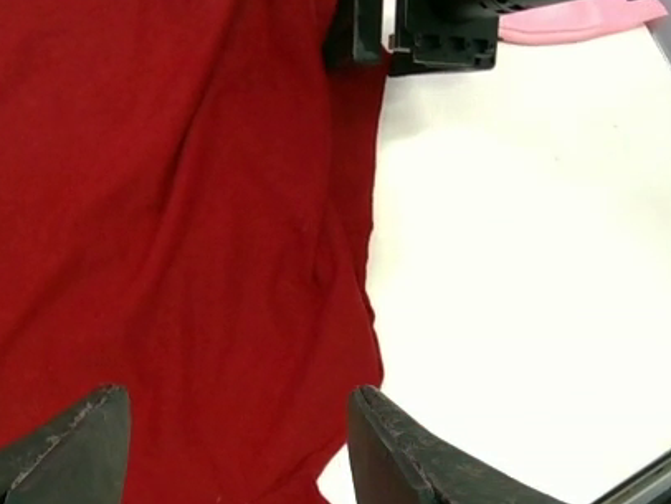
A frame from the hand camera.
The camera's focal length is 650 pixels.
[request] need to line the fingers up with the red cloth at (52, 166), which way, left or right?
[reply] Left.
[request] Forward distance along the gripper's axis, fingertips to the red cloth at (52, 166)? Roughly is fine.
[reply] Around 24cm to go.
